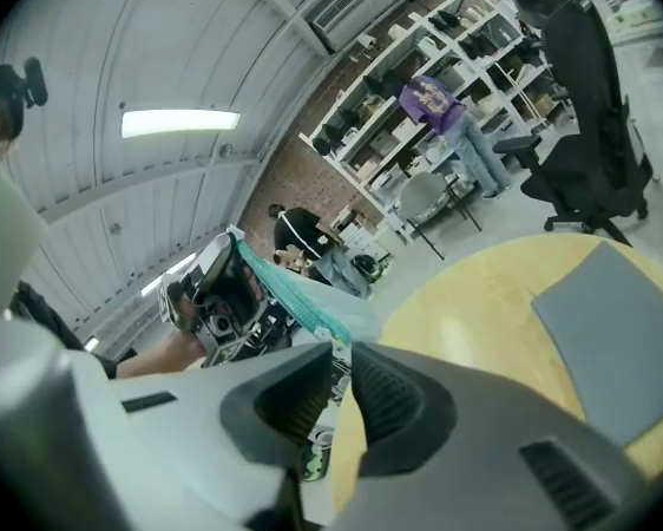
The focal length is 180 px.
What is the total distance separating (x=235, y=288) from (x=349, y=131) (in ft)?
7.68

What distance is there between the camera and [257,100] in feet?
6.04

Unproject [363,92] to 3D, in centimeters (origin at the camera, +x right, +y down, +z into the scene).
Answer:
(37.9, -208.2, 158.0)

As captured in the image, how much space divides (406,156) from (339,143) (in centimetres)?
89.6

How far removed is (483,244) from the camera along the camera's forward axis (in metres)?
1.20

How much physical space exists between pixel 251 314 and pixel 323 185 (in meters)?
2.96

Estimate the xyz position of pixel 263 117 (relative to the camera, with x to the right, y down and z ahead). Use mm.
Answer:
(-1124, -2375, 2247)

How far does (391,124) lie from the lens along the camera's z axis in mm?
1941

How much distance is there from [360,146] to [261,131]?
1797mm

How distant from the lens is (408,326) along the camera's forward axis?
15.92 inches

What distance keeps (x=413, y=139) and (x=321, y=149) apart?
1.18 meters

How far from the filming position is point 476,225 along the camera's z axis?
1.39 meters

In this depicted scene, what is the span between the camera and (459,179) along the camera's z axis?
1.50 m

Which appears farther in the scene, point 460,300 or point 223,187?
point 223,187

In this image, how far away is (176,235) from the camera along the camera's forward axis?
2618mm

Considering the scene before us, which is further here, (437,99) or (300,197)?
(300,197)

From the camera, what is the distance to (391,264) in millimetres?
2394

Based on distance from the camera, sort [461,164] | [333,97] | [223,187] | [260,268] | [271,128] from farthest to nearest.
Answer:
1. [223,187]
2. [271,128]
3. [333,97]
4. [461,164]
5. [260,268]

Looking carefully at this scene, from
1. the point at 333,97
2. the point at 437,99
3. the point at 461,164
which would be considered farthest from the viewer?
the point at 333,97

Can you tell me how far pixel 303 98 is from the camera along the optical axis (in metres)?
2.03

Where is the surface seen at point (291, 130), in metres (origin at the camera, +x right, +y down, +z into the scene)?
(-0.671, -2.216, 2.447)

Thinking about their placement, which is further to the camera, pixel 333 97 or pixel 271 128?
pixel 271 128

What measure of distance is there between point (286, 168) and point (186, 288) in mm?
3213
